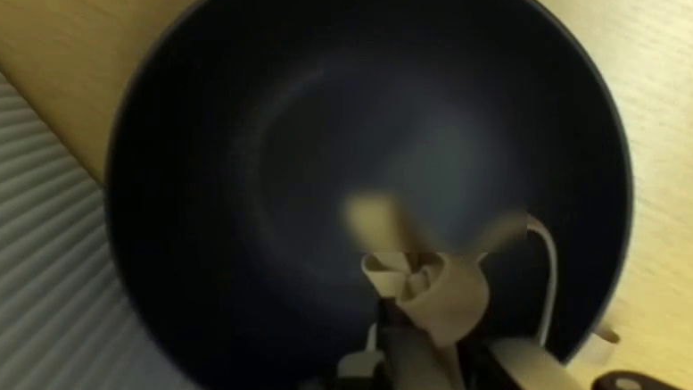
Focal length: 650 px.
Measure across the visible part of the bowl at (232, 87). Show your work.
Real size ≈ 16.7 cm
Edge pixels: (106, 198), (622, 129)
Size in pixels = √((622 - 106)² + (198 - 129)²) = 521 px
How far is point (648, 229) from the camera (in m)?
0.271
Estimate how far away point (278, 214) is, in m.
0.284
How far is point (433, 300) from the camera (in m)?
0.138
